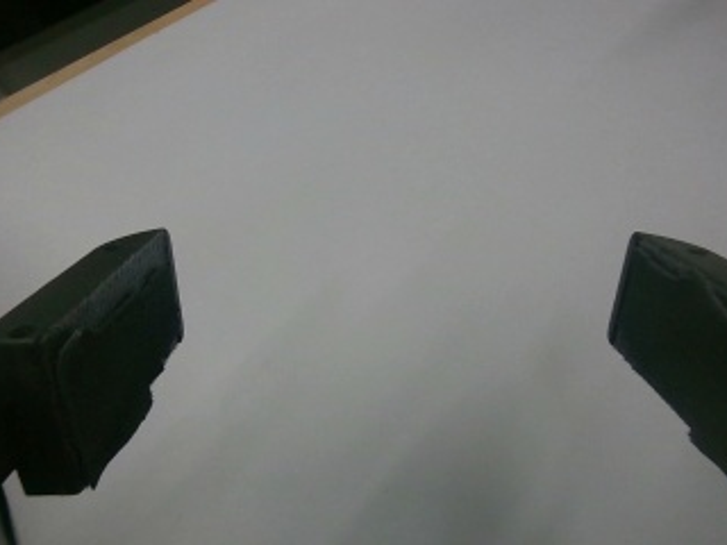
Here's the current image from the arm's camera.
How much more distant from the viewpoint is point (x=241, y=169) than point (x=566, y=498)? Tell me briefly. Looks like 12.1 cm.
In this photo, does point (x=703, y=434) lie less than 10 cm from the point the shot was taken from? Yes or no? yes
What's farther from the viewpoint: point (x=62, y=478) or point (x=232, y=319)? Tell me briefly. It would be point (x=232, y=319).
